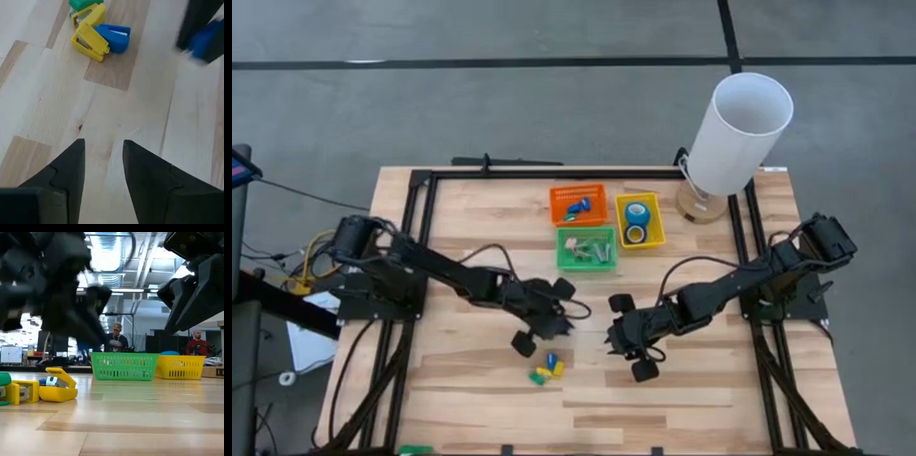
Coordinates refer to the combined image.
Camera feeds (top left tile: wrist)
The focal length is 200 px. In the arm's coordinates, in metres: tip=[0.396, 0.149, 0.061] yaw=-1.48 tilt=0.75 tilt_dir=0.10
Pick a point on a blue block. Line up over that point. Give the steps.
Blue block: pixel (202, 40)
Going straight down, the gripper lands at: (98, 166)
Offset right in the picture ≈ 0.067 m
Offset up in the picture ≈ 0.071 m
Picture right, in the arm's axes = (cos(yaw), sin(yaw)) = (cos(-1.48), sin(-1.48)) = (0.091, -0.996)
Picture up, in the arm's axes = (-sin(yaw), cos(yaw)) = (0.996, 0.091)
Move = offset right × picture right + offset up × picture up = 0.067 × (0.091, -0.996) + 0.071 × (0.996, 0.091) = (0.077, -0.060) m
New position = tip + move = (0.396, 0.149) + (0.077, -0.060) = (0.473, 0.089) m
Length of the move = √(0.077² + (-0.060)²) = 0.098 m
Lined up before moving (within 0.02 m)? 0.098 ≥ 0.02, so no
